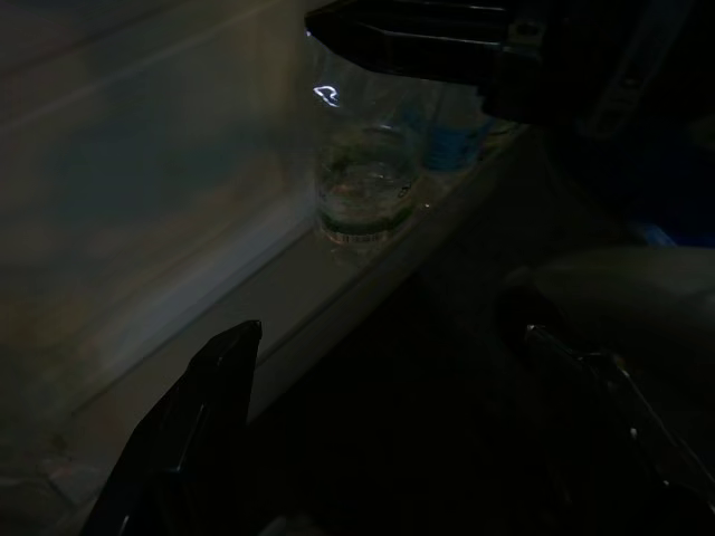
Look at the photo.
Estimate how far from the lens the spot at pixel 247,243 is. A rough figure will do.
~38 cm

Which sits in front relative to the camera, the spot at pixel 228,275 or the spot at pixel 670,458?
The spot at pixel 670,458

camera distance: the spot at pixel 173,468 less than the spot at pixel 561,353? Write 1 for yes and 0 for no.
1

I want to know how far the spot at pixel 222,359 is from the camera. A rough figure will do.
~9 cm

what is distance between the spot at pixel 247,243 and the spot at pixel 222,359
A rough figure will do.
~30 cm

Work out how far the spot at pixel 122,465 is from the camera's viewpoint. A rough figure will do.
~7 cm

